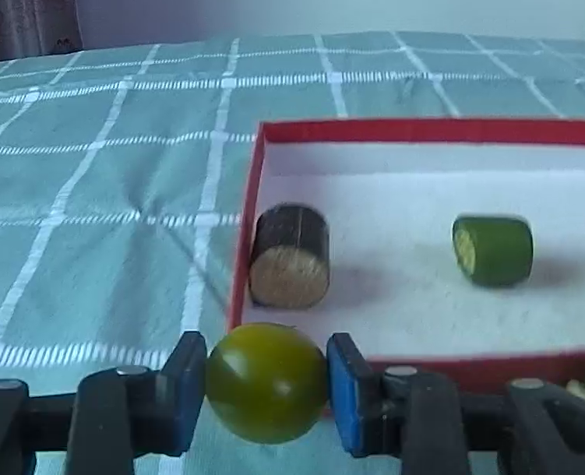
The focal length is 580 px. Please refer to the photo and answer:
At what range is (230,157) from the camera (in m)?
0.369

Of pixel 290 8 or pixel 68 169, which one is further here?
pixel 290 8

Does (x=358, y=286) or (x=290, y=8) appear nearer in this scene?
(x=358, y=286)

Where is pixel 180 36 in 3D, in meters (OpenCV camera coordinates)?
(-0.246, -0.441, 1.211)

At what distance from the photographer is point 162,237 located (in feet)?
0.968

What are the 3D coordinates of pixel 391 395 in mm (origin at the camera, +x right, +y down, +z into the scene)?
(18, 29, 104)

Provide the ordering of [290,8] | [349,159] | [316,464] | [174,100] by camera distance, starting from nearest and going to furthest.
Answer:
1. [316,464]
2. [349,159]
3. [174,100]
4. [290,8]

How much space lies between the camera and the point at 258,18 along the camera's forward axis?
3.793 feet

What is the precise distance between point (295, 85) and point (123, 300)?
28.9cm

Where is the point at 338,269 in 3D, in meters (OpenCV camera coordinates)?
(0.021, 0.015, 0.268)

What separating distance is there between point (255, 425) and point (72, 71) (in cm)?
51.5

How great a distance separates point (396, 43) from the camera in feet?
1.935

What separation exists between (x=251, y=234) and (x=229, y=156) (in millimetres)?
127

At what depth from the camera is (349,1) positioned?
109.7cm

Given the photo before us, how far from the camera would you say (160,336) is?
0.772 feet

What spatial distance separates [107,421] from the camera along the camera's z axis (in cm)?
8.3

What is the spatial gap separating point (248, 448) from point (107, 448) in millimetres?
121

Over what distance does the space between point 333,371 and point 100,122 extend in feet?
1.159

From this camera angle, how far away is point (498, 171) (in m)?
0.339

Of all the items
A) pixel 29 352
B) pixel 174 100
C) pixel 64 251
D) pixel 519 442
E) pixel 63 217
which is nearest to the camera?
pixel 519 442

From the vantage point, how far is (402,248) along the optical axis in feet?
0.917

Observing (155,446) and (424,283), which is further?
(424,283)

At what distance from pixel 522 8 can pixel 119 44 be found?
2.903 feet
